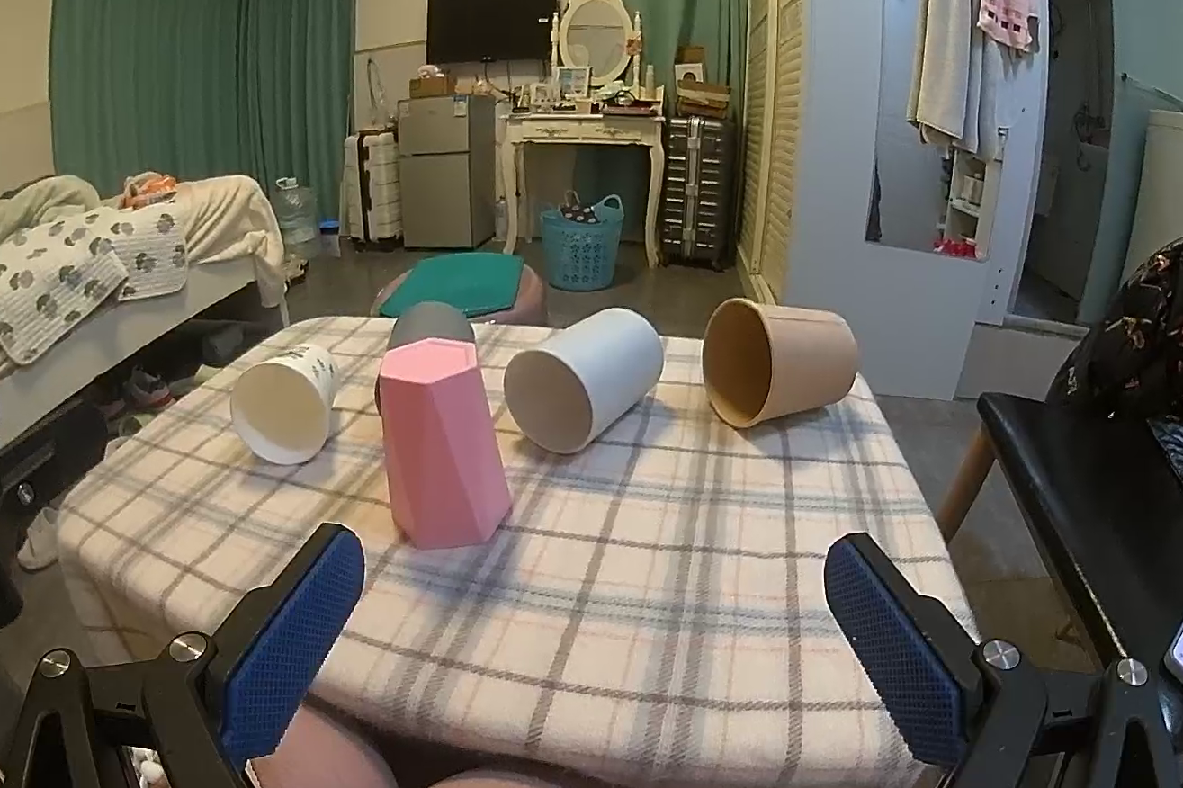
**Quick check: is the tan cup at pixel (784, 372) more than 9.9 cm wide?**
no

**Relative to the plain white cup at pixel (280, 401), is the tan cup at pixel (784, 372) on the left or the right in the image?**
right

